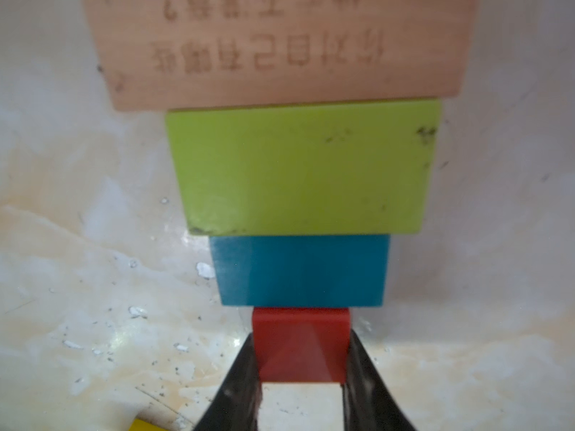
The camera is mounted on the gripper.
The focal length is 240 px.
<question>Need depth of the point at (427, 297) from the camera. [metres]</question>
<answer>0.085 metres</answer>
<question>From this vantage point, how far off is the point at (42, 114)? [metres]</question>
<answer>0.073 metres</answer>
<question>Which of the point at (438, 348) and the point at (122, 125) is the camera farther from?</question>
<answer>the point at (438, 348)</answer>
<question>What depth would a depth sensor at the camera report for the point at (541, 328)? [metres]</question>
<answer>0.086 metres</answer>
